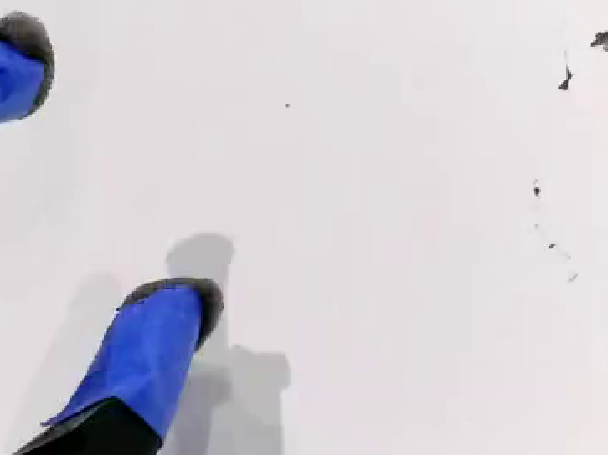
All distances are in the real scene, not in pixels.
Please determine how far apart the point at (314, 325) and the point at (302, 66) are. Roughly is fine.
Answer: About 6 cm apart.
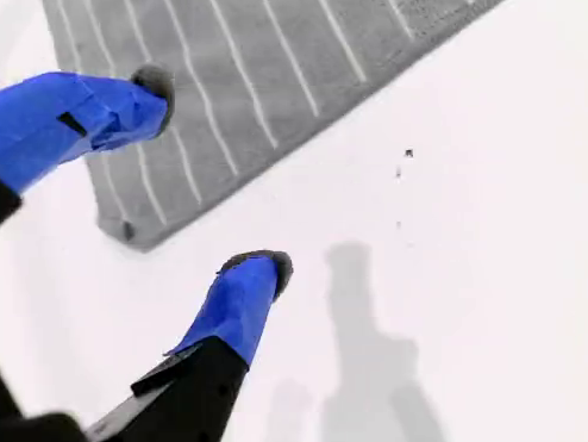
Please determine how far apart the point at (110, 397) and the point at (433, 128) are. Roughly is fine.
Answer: About 21 cm apart.
